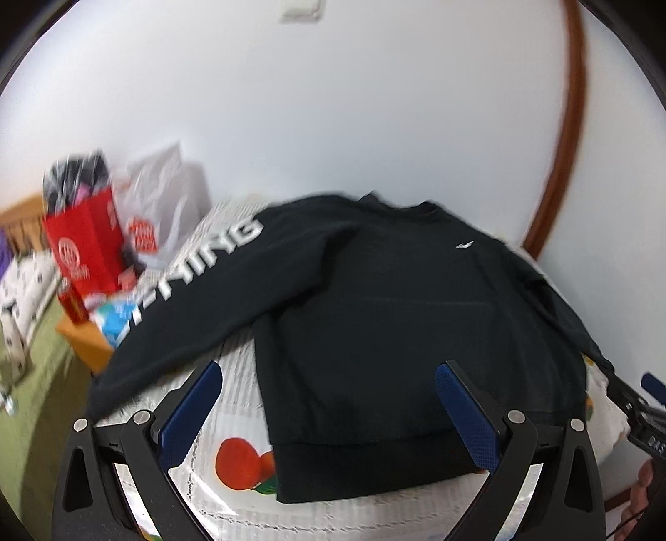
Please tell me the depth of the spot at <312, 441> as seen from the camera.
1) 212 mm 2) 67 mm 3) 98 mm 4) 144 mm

1

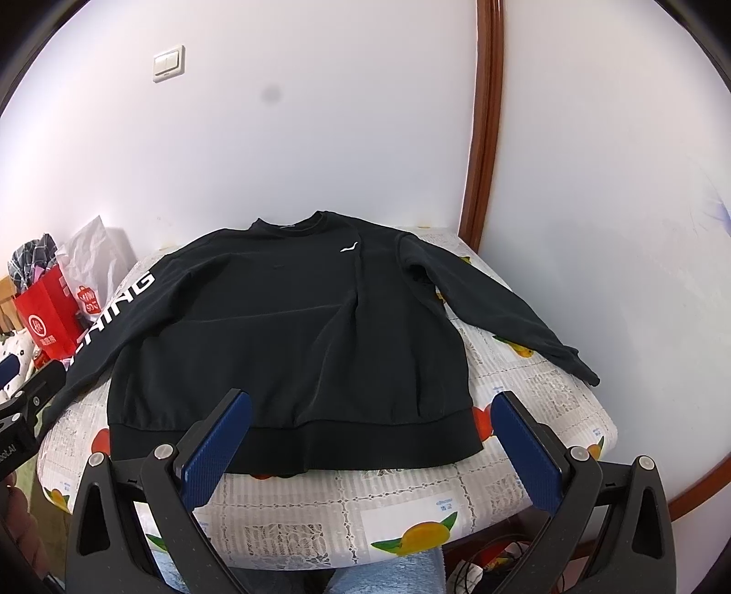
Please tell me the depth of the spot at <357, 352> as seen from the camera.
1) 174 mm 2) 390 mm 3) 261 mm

2

